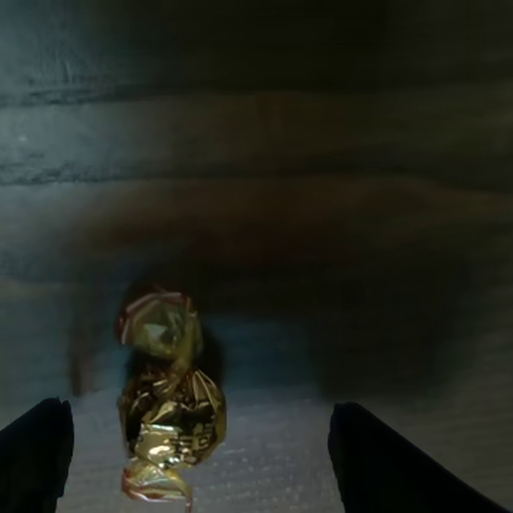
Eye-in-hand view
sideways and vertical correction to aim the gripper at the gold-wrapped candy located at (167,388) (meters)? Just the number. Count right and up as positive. -0.008, 0.008
